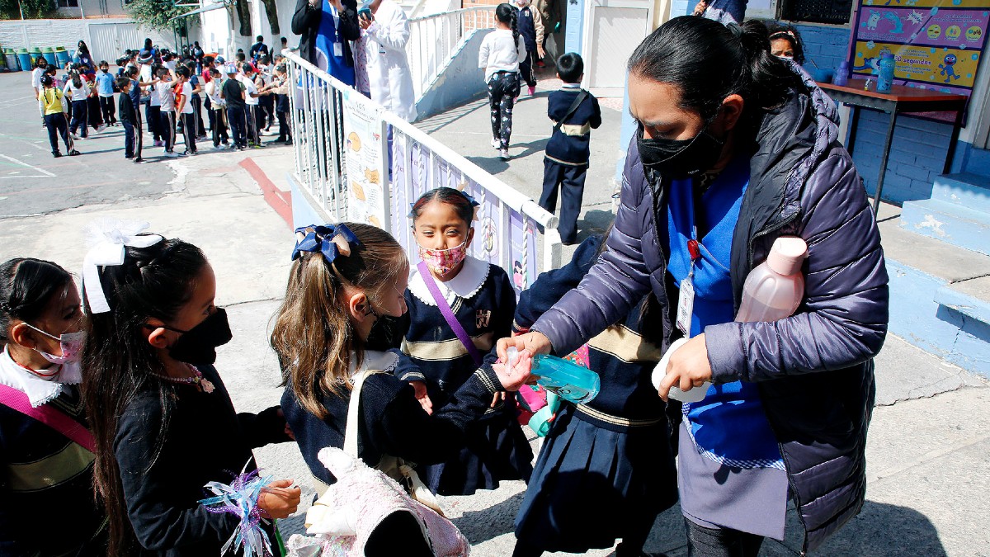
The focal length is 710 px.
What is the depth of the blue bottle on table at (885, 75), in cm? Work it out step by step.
Edge pixels: (887, 52), (885, 93)
Actual span ≈ 31.4 cm
Span in pixels = √((887 - 885)² + (93 - 52)²) = 41 px
Distance from the camera = focal length × actual span / span in pixels = 710 × 31.4 / 41 = 543.8 cm
